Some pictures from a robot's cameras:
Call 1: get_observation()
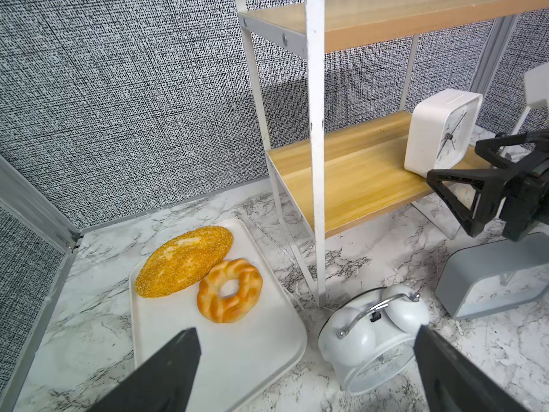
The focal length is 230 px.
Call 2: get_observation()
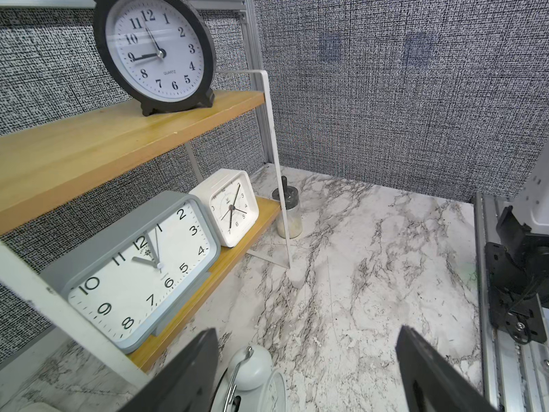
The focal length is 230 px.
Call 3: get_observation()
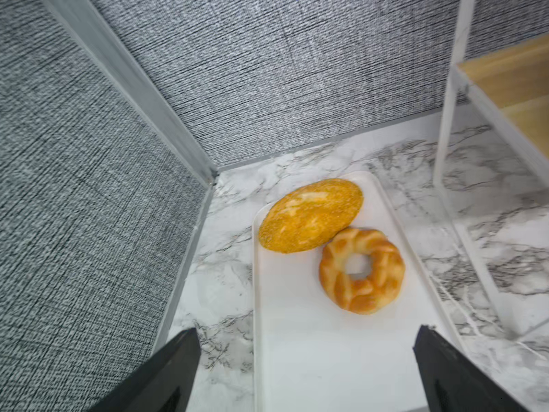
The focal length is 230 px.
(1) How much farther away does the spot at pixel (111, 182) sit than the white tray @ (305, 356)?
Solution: about 199 mm
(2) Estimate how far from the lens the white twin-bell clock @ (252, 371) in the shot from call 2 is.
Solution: about 241 mm
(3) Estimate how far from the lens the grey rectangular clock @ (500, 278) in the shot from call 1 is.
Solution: about 241 mm
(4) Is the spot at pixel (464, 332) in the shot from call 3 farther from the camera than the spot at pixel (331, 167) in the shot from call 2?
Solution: no
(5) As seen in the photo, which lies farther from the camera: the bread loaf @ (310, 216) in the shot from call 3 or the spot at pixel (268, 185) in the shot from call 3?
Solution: the spot at pixel (268, 185) in the shot from call 3
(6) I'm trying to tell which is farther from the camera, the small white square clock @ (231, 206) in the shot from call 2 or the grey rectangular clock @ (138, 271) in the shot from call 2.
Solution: the small white square clock
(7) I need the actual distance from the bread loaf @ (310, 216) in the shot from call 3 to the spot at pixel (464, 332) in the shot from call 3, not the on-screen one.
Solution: about 198 mm
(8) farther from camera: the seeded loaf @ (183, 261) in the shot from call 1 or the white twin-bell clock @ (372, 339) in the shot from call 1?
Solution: the seeded loaf
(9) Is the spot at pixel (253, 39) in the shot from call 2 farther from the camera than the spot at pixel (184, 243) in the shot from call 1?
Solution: yes
